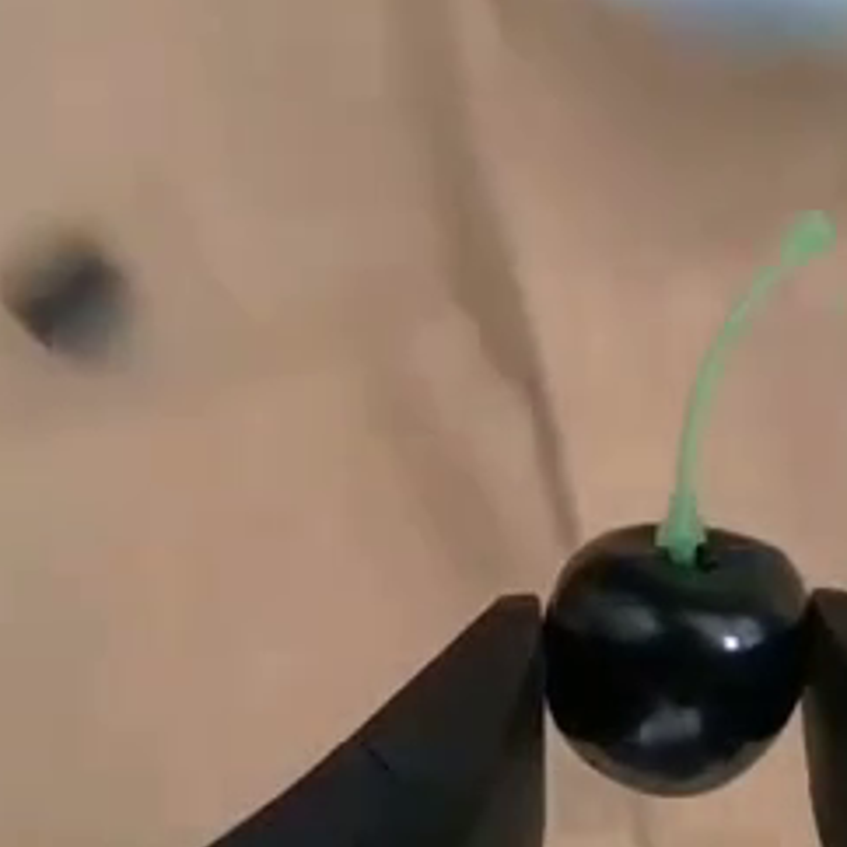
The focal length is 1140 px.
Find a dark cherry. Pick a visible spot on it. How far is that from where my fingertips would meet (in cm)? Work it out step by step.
Where the fingertips would meet: pixel (688, 645), depth ~ 10.9 cm
Dark cherry: pixel (673, 652), depth ~ 9.5 cm
Forward = object depth - fingertip depth = 9.5 - 10.9 = -1.4 cm
Right of the fingertips ~ -0.3 cm
Down from the fingertips ~ -0.2 cm
Straight-line distance = sqrt(forward**2 + right**2 + down**2) = sqrt((-1.4)**2 + (-0.3)**2 + (-0.2)**2) = 1.4 cm
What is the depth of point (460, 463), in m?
0.253
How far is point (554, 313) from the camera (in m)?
0.252
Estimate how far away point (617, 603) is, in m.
0.099
